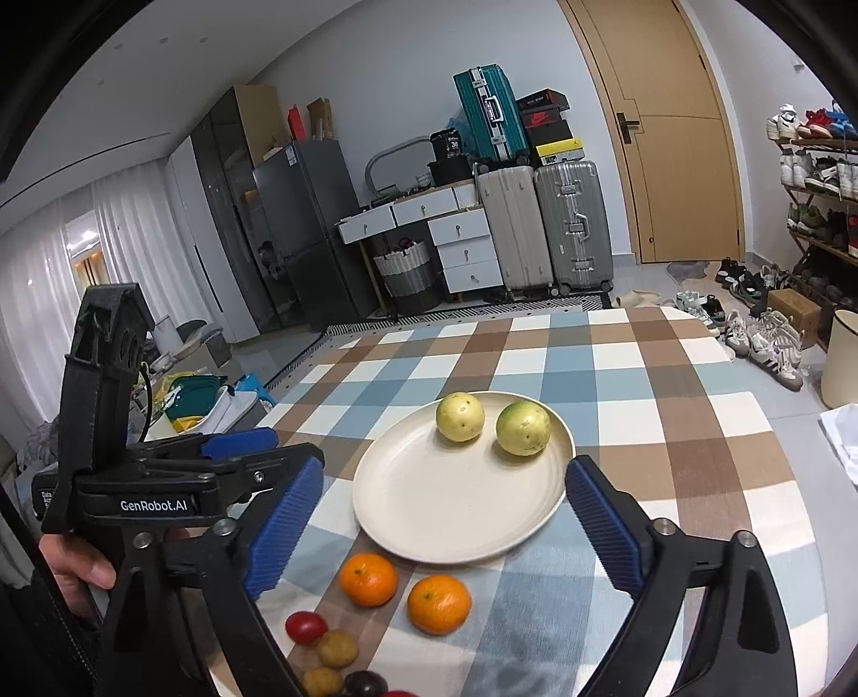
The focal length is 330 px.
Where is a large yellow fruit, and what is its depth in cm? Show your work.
Location: (460, 417)
Endpoints: (460, 392), (460, 442)
Size in pixels = 442 - 392 = 50 px
Real size ≈ 4.7 cm
Depth = focal length · real size / size in pixels = 330 · 4.7 / 50 = 31.0 cm
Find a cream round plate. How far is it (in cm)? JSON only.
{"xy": [433, 499], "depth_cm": 26.9}
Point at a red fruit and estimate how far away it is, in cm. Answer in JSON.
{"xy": [305, 628], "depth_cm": 15.8}
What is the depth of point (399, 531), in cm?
24.1
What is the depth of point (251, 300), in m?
2.83
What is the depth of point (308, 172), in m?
1.85
